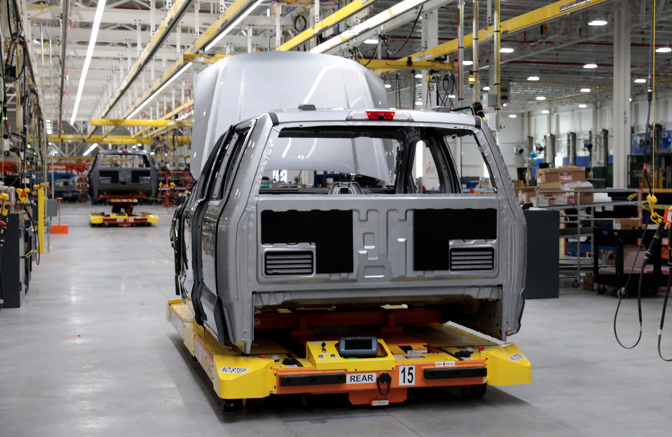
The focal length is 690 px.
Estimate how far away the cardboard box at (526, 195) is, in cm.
971.1
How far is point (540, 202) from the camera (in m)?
9.117
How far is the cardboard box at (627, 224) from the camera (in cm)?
889.8
